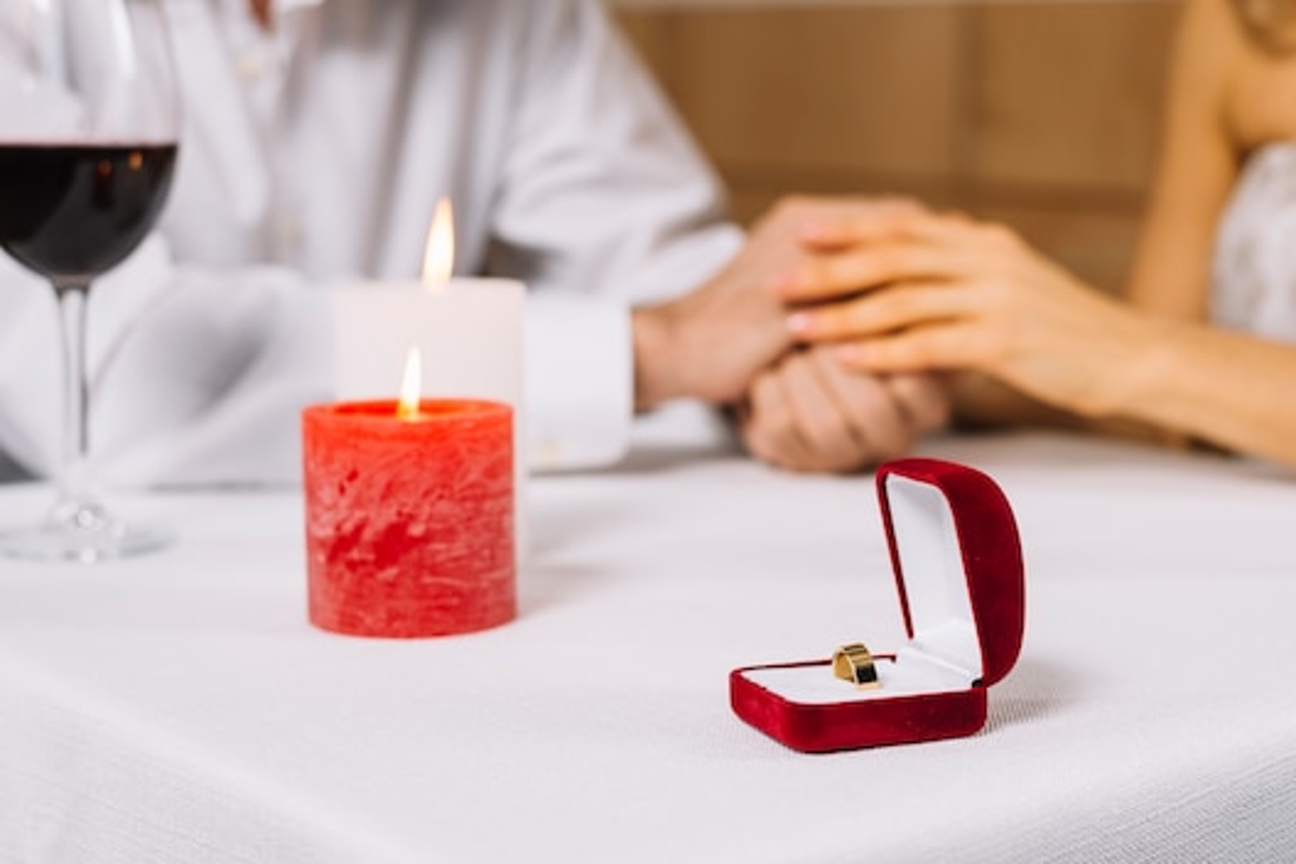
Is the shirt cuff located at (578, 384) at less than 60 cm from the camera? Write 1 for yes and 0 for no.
0
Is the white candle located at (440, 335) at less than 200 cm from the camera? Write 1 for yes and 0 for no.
1
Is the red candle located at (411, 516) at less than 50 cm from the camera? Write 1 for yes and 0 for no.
0
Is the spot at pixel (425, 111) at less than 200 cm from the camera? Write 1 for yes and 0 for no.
1
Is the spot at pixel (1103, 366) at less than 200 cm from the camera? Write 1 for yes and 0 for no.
1
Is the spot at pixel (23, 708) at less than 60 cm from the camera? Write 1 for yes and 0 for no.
0
